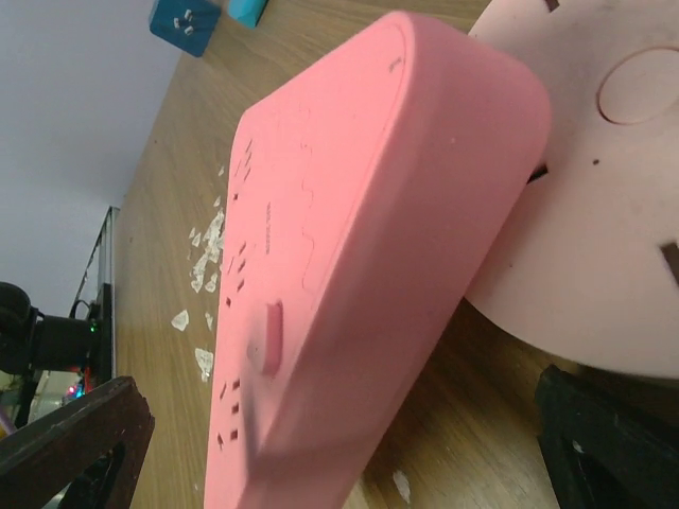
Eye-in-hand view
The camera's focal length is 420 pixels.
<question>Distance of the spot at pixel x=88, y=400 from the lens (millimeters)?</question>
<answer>Approx. 78 mm.</answer>
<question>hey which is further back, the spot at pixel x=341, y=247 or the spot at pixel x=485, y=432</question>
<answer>The spot at pixel x=485, y=432.</answer>
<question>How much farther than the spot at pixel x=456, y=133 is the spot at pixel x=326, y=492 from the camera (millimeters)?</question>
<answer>Approx. 35 mm.</answer>
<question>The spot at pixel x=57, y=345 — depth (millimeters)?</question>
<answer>Approx. 457 mm.</answer>
